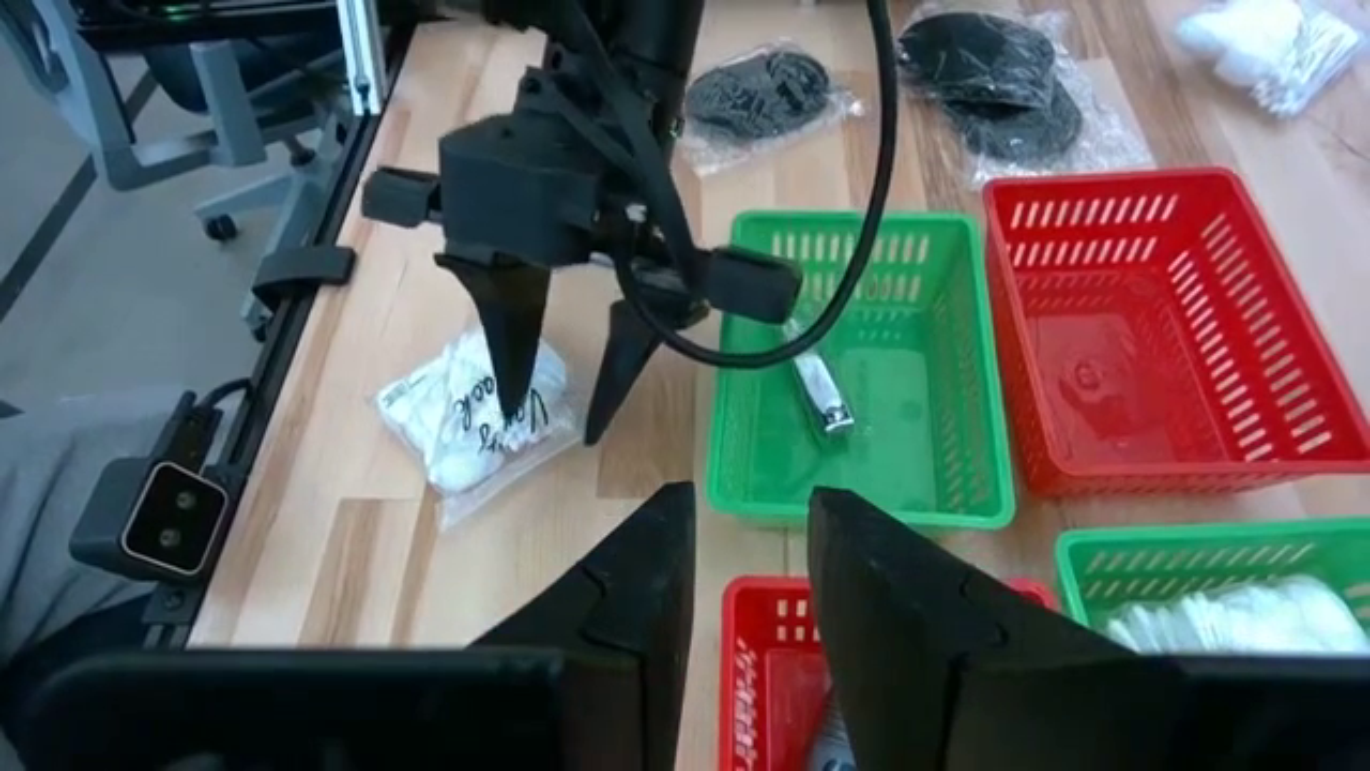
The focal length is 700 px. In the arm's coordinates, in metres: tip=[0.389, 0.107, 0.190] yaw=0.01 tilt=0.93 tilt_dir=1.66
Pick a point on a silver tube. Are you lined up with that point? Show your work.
Silver tube: at (825, 401)
Spot straight below the gripper: (766, 697)
Gap right in the image ≈ 0.036 m
Gap up in the image ≈ 0.128 m
Image right, in the arm's axes = (cos(yaw), sin(yaw)) = (cos(0.01), sin(0.01)) = (1.000, 0.010)
Image up, in the arm's axes = (-sin(yaw), cos(yaw)) = (-0.010, 1.000)
Move = gap right × image right + gap up × image up = 0.036 × (1.000, 0.010) + 0.128 × (-0.010, 1.000) = (0.035, 0.128) m
Target = tip + move = (0.389, 0.107) + (0.035, 0.128) = (0.424, 0.235) m
Distance to move = √(0.035² + 0.128²) = 0.133 m
Lined up (within 0.02 m)? 0.133 ≥ 0.02, so no
